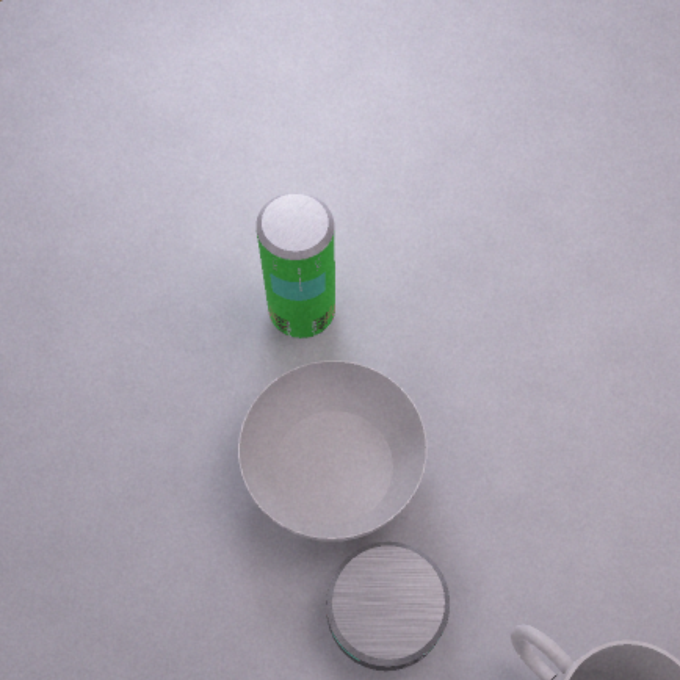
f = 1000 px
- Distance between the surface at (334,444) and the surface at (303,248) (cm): 16 centimetres
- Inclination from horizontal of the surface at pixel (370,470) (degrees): 0°
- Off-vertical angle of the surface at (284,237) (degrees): 90°
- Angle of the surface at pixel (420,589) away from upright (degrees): 90°
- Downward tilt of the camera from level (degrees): 65°
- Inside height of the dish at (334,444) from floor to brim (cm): 5 centimetres
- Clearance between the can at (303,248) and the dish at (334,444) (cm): 4 centimetres
